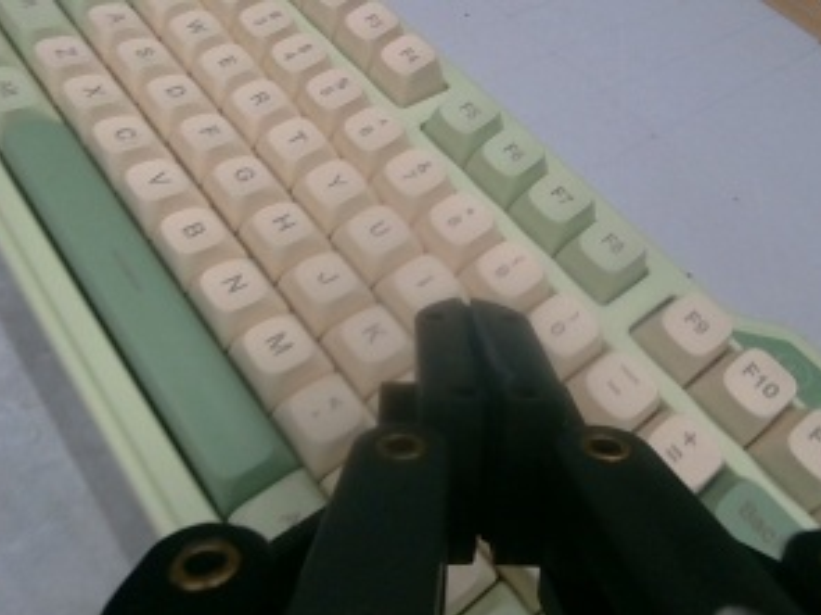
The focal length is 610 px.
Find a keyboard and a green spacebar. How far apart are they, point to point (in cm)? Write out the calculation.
Keyboard: pixel (251, 182), depth ~ 15.5 cm
Green spacebar: pixel (226, 438), depth ~ 12.1 cm
Gap in the image plane ~ 6.0 cm
Depth gap = 15.5 - 12.1 = 3.4 cm
Straight-line distance = sqrt(gap in the image plane**2 + depth gap**2) = sqrt(6.0**2 + 3.4**2) = 6.9 cm
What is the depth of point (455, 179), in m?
0.169
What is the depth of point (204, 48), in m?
0.181
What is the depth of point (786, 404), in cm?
13.6
